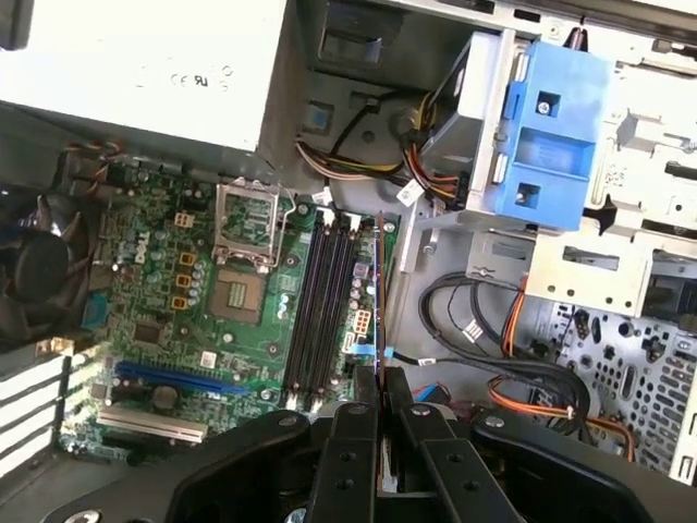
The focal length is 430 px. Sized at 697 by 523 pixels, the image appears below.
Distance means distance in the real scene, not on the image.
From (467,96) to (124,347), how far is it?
321 mm

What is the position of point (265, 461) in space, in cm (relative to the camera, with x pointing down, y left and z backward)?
(4.5, 2.0, -9.9)

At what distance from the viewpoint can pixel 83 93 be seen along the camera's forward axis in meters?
0.204

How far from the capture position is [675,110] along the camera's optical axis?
8.27 inches

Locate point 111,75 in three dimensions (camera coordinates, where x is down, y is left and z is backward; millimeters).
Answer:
(-92, 114, -204)

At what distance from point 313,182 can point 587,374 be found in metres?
0.257

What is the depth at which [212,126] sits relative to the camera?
20.7 cm

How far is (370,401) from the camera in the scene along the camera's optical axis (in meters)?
0.136

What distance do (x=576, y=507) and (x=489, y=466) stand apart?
0.82 inches

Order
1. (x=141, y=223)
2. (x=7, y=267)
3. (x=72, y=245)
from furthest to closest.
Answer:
(x=141, y=223)
(x=72, y=245)
(x=7, y=267)

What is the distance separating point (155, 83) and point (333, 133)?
6.81 inches

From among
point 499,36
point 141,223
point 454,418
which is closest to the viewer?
point 454,418

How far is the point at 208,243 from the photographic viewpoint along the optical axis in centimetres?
34.9

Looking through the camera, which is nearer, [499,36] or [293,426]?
[293,426]

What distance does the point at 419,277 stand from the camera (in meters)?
0.370

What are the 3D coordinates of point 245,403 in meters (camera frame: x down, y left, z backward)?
(0.115, 0.087, -0.360)

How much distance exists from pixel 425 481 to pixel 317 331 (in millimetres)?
264

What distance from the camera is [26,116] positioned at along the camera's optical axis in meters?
0.228

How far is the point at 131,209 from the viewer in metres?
0.346

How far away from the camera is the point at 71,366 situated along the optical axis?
1.162 feet

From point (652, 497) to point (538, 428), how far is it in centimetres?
3.3

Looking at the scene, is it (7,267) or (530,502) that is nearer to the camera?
(530,502)

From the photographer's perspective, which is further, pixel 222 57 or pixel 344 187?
pixel 344 187
